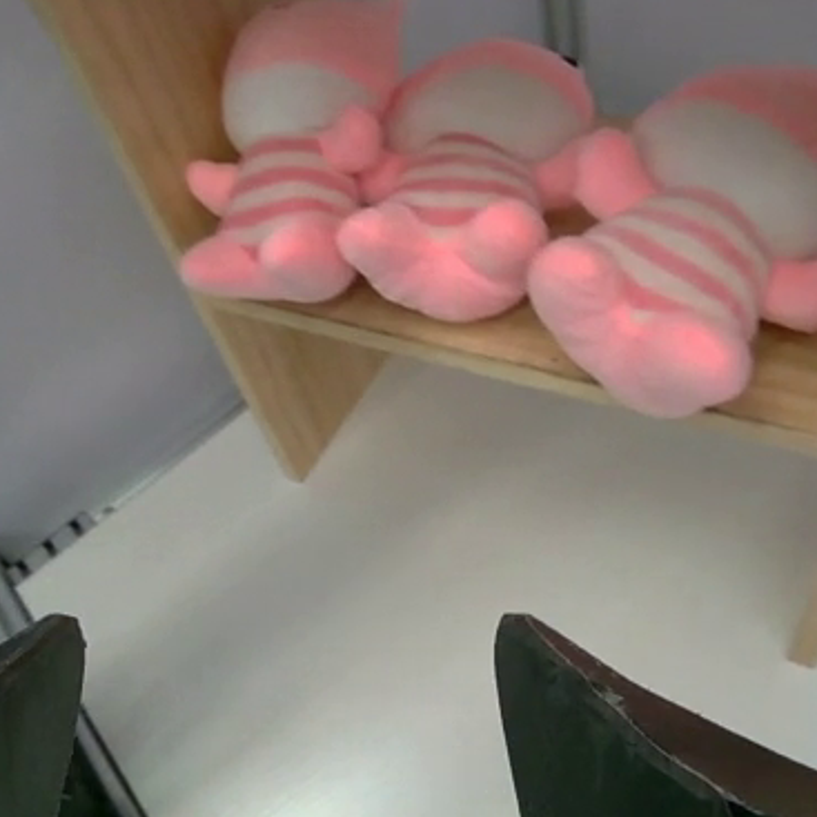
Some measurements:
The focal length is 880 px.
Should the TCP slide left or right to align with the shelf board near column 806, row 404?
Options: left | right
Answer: right
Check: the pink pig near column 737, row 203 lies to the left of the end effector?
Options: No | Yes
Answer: No
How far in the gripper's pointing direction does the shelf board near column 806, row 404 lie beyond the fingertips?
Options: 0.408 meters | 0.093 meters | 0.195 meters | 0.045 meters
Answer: 0.195 meters
